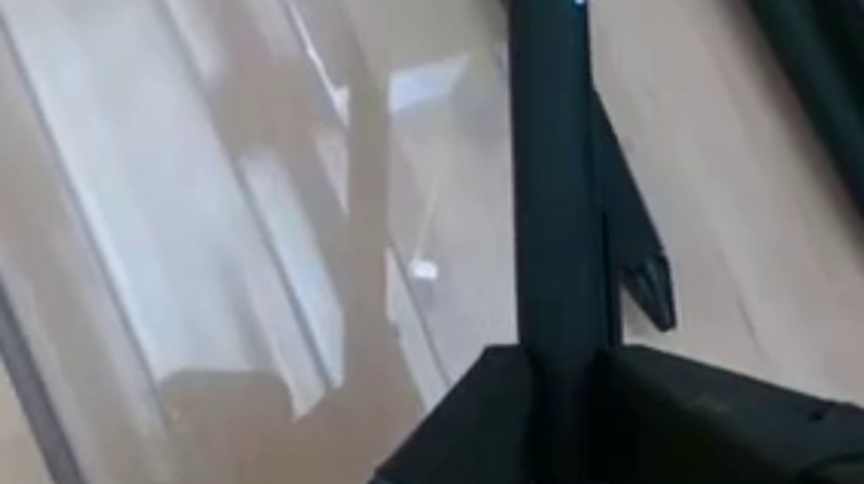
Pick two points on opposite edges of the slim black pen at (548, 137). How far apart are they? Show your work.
Actual size ≈ 1.0 cm
Endpoints: (513, 139), (598, 136)
Size in the image = sqrt((598 - 513)^2 + (139 - 136)^2) = 85 px
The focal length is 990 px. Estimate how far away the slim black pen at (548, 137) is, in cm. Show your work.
Distance from the camera = focal length * actual size / size in the image = 990 * 1.0 / 85 = 11.6 cm
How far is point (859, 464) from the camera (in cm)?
6.2
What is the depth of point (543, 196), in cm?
11.2
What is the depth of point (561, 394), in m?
0.105
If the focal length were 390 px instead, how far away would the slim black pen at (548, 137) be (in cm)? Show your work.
Distance from the camera = focal length * actual size / size in the image = 390 * 1.0 / 85 = 4.6 cm
